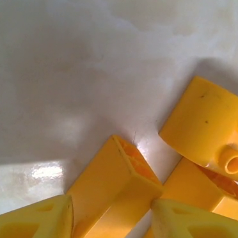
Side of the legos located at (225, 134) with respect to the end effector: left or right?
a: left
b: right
b: right
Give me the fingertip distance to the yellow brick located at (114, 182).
12 millimeters.
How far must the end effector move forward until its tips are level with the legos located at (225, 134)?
18 millimeters.
